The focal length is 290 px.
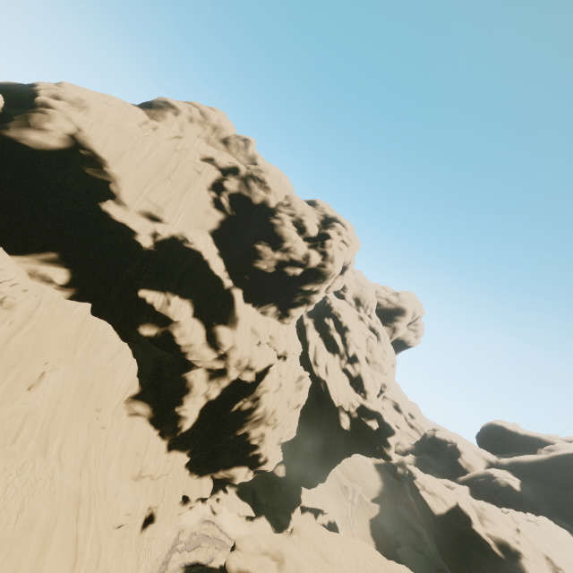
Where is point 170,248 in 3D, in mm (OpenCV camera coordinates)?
(-11780, -3866, 29109)

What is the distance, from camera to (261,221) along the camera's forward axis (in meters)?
36.8

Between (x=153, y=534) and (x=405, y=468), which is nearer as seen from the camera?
(x=153, y=534)

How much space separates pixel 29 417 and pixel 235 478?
23.2 meters

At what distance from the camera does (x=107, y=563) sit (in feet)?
53.4

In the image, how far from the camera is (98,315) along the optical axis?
26.0 metres

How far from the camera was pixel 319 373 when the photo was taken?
47.0 metres

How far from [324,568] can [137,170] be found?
125 feet

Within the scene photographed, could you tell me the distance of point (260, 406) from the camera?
1122 inches

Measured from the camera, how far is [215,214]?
113ft

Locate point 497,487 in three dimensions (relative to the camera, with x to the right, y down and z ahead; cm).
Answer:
(4554, 4341, 6188)

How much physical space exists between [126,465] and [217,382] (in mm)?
9128

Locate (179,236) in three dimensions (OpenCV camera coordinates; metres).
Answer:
(-10.93, -5.08, 29.28)

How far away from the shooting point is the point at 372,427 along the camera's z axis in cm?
4594

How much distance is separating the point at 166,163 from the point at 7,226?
15115mm

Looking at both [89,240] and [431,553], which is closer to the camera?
[89,240]

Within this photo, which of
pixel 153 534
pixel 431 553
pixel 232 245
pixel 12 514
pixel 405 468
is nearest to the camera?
pixel 12 514

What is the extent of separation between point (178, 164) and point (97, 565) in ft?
108

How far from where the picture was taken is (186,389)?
26.3 metres

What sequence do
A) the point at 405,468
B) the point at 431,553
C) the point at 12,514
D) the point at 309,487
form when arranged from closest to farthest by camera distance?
the point at 12,514 < the point at 309,487 < the point at 431,553 < the point at 405,468

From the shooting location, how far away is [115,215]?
26.1 m

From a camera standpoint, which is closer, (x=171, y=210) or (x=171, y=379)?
(x=171, y=379)

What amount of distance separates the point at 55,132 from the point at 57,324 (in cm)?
1651
